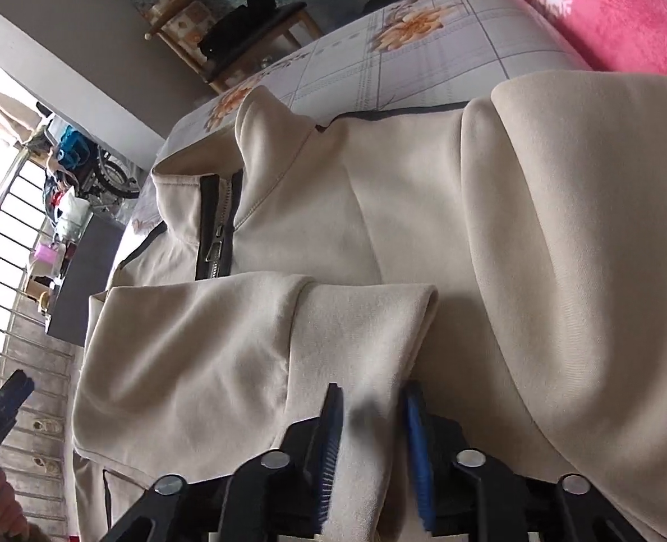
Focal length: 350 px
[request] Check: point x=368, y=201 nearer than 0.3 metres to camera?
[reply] Yes
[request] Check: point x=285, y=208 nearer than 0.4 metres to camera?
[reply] Yes
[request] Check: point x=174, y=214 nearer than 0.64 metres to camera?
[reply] Yes
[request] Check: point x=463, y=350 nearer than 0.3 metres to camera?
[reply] Yes
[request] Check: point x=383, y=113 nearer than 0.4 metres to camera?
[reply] Yes
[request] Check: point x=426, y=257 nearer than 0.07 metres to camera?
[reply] No
